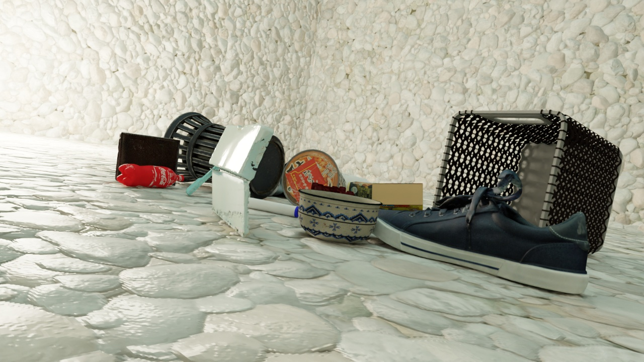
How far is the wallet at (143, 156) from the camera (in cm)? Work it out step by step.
Endpoints: (117, 158), (178, 158)
True span: about 12.3 cm
Apparent span = 178 - 117 = 61 px
Focal length: about 460 px
Depth = focal length * true span / apparent span = 460 * 12.3 / 61 = 92.8 cm
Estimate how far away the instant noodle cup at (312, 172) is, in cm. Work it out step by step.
Endpoints: (282, 186), (337, 165)
True span: about 12.4 cm
Apparent span = sqrt((337 - 282)^2 + (186 - 165)^2) = 59 px
Depth = focal length * true span / apparent span = 460 * 12.4 / 59 = 96.7 cm
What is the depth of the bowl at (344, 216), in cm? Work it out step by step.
Endpoints: (298, 210), (376, 222)
True span: about 10.8 cm
Apparent span = sqrt((376 - 298)^2 + (222 - 210)^2) = 79 px
Depth = focal length * true span / apparent span = 460 * 10.8 / 79 = 62.9 cm
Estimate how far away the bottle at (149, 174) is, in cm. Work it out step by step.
Endpoints: (119, 174), (183, 179)
True span: about 12.3 cm
Apparent span = sqrt((183 - 119)^2 + (179 - 174)^2) = 64 px
Depth = focal length * true span / apparent span = 460 * 12.3 / 64 = 88.4 cm
